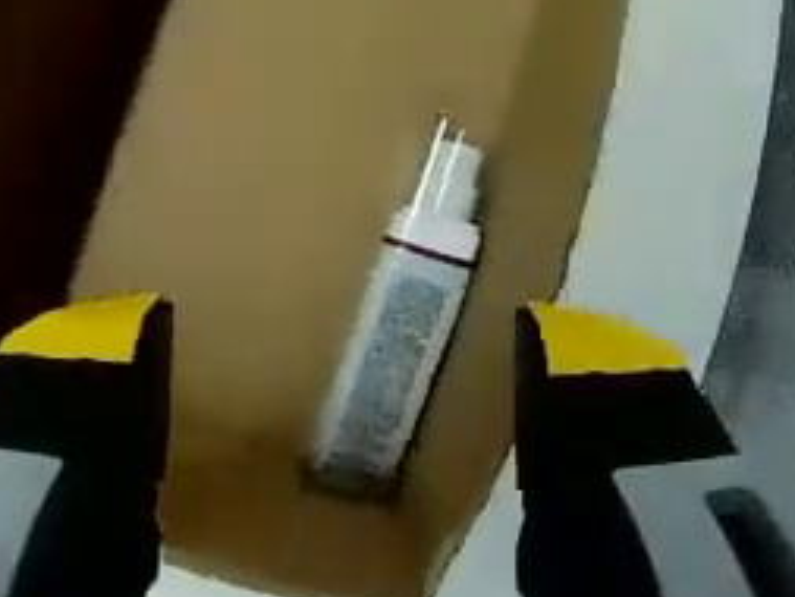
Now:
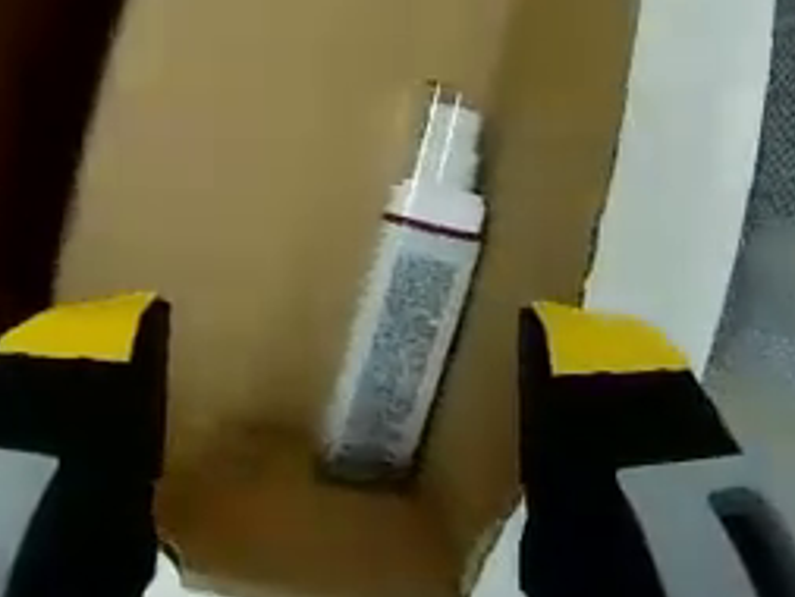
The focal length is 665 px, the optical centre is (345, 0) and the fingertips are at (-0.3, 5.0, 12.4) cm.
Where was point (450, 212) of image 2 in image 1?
[445, 239]
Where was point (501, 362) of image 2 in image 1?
[490, 372]
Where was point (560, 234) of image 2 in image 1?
[539, 256]
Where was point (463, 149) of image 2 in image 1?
[462, 182]
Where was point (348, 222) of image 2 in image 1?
[351, 245]
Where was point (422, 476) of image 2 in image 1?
[404, 488]
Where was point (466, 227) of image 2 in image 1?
[459, 254]
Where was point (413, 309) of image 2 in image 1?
[405, 328]
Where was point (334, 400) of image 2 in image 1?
[325, 411]
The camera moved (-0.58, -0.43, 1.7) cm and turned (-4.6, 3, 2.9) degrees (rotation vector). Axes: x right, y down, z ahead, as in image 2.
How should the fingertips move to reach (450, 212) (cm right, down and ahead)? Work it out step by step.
Same point in image 1: (445, 239)
Lens distortion: too large to triangulate
Depth ≈ 17.3 cm
Right of the camera ≈ 2.9 cm
Down from the camera ≈ 5.7 cm
Offset = (right, down, depth) − fingertips = (2.9, 5.7, 17.3) − (-0.3, 5.0, 12.4) = (3.2, 0.7, 4.9) cm
Would closing now pinch that exact spot? no
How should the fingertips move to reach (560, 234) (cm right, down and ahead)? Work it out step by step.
Same point in image 1: (539, 256)
Lens distortion: significant, but it mostly cancels in the depth
With the camera's turn undone = (539, 256) rotated by (4.6, -3, -2.9) degrees = (508, 185)
Disparity in x = 508 − 560 = -52 px
Pixels from centre = 508 − 345 = 163 px
Depth = (focal length × move right − pixels from centre × move ahead) ÷ disparity = (665 × (-0.58) − 163 × 1.7) ÷ (-52) = (-385.7 − 277.1) ÷ (-52) = -662.8 ÷ (-52) = 12.7 cm
Right of the camera ≈ 4.5 cm
Down from the camera ≈ 4.9 cm
Offset = (right, down, depth) − fingertips = (4.5, 4.9, 12.7) − (-0.3, 5.0, 12.4) = (4.8, -0.1, 0.3) cm
Would closing now pinch that exact spot? maybe
